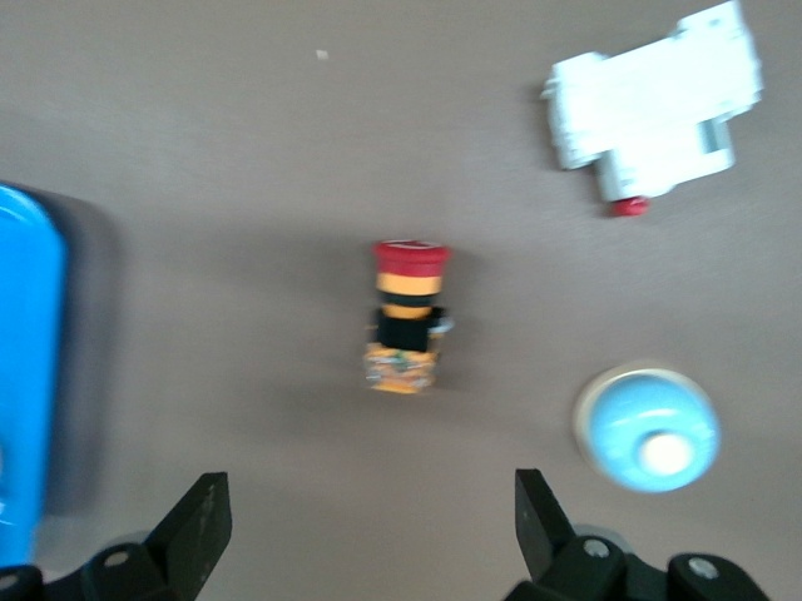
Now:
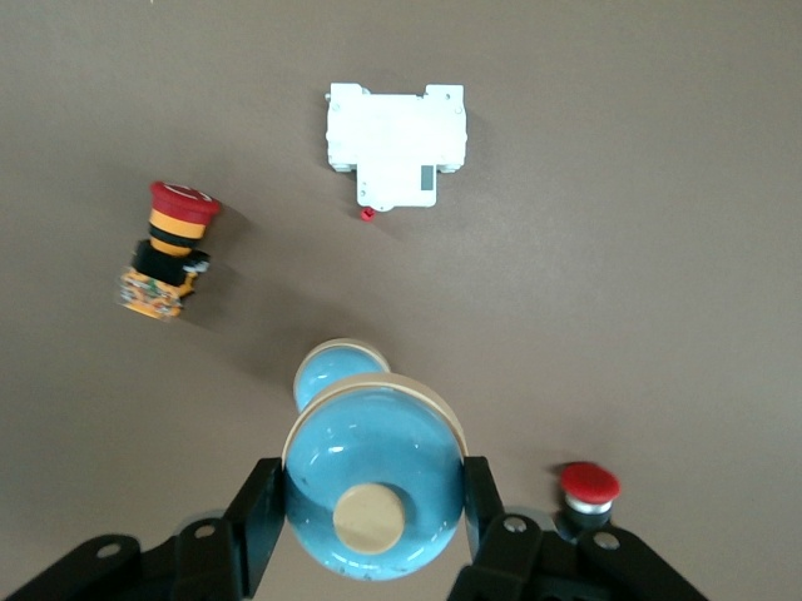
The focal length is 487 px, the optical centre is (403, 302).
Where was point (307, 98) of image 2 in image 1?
[512, 98]
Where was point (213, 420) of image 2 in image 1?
[490, 494]
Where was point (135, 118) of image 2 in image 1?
[334, 185]
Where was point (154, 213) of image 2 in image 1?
[385, 277]
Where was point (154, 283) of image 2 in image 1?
[402, 355]
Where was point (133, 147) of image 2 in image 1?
[338, 216]
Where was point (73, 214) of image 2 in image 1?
[296, 304]
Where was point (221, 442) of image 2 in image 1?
[505, 518]
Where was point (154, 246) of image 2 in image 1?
[392, 313]
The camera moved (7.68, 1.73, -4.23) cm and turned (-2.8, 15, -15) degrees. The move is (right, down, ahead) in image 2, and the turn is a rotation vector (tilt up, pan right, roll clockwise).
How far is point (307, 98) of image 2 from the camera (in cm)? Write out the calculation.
Match in image 1: (512, 98)
Lens distortion: small
Corrected for the turn = (512, 98) rotated by (2.8, -15, 15) degrees = (436, 96)
Shift in x = 436 - 307 = 129 px
Pixels from centre = 436 - 403 = 33 px
Depth = (focal length · move right - pixels from centre · move ahead) / shift = (487 · 7.68 - 33 · (-4.23)) / 129 = (3740.16 - (-139.59)) / 129 = 3879.75 / 129 = 30.1 cm
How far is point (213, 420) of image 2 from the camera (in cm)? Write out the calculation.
Match in image 1: (490, 494)
Lens distortion: small
Corrected for the turn = (490, 494) rotated by (2.8, -15, 15) degrees = (314, 466)
Shift in x = 314 - 213 = 101 px
Pixels from centre = 314 - 403 = -89 px
Depth = (focal length · move right - pixels from centre · move ahead) / shift = (487 · 7.68 - (-89) · (-4.23)) / 101 = (3740.16 - 376.47) / 101 = 3363.69 / 101 = 33.3 cm
